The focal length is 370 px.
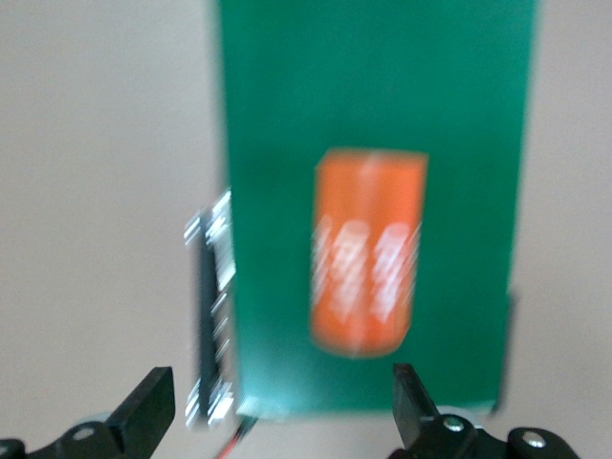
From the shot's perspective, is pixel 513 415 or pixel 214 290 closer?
pixel 214 290

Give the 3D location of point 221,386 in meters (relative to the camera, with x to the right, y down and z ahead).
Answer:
(-0.051, 0.089, 0.215)

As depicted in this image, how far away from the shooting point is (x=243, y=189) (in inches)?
7.26

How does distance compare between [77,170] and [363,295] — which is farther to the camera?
[77,170]

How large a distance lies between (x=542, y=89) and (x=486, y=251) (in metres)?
0.130

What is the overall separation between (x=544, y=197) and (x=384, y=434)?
216 mm

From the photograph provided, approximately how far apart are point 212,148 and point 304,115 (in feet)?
0.309

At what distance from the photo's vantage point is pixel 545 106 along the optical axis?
24.1cm

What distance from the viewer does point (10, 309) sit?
270 mm

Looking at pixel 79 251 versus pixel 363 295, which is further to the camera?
pixel 79 251

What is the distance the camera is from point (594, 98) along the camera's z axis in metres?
0.240

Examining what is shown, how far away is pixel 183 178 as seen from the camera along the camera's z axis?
0.823 ft

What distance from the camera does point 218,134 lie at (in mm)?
245

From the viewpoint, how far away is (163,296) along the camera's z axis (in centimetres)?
26.9

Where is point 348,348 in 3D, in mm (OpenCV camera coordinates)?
(22, 63, 204)

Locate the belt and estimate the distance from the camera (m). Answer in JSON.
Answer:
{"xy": [382, 76], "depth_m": 0.171}

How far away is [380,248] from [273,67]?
0.098 metres

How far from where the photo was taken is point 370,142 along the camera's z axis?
7.01 inches
